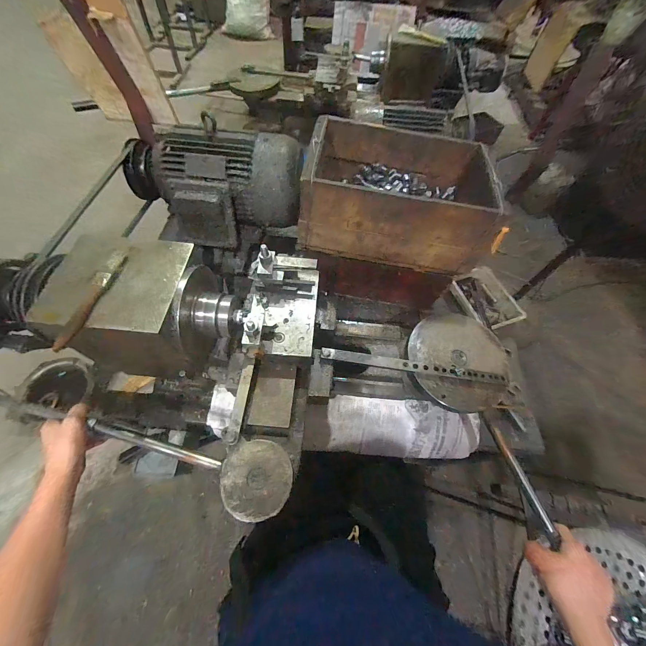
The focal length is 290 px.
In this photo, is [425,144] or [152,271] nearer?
[152,271]

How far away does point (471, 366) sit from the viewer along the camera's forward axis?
537mm

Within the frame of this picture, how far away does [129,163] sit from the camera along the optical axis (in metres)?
0.626

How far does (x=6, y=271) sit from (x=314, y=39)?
2.416 metres

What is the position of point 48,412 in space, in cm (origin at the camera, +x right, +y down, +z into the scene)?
(-44.8, 14.5, 46.7)

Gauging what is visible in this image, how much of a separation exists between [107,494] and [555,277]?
7.490ft

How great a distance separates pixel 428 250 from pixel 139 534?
55.35 inches

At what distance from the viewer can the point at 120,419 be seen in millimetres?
608

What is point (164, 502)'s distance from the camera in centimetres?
114.8

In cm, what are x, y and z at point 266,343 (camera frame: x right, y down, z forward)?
(-9.4, 3.4, 47.9)

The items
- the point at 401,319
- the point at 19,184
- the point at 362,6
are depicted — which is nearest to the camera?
the point at 401,319

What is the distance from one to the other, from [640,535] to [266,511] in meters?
1.138

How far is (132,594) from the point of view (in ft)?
3.320

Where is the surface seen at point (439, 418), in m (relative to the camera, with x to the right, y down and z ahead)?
(0.243, 0.200, 0.598)

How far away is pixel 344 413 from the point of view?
0.600 m

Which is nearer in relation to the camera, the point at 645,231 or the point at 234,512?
the point at 234,512

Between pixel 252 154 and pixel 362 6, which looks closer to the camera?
pixel 252 154

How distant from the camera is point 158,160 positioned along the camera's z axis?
591 millimetres

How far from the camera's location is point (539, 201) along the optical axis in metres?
1.936

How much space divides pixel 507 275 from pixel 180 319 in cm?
180.5

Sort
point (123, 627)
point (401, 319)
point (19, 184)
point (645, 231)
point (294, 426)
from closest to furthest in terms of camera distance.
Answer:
point (294, 426), point (401, 319), point (123, 627), point (645, 231), point (19, 184)

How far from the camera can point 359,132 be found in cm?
60.7

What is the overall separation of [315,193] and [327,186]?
2.4 centimetres
